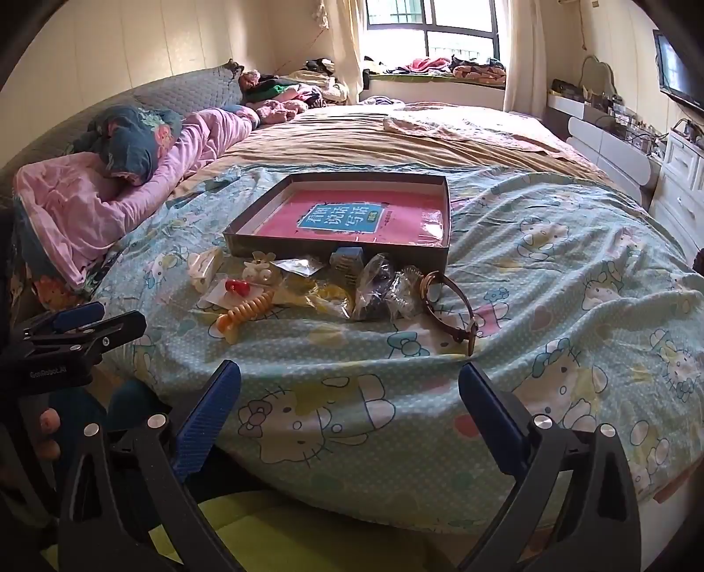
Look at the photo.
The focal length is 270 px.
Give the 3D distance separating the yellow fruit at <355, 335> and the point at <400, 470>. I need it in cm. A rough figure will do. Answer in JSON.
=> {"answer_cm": null}
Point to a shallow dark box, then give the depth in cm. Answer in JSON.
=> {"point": [247, 244], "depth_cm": 35}
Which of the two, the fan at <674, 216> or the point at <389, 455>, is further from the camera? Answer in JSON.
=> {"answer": null}
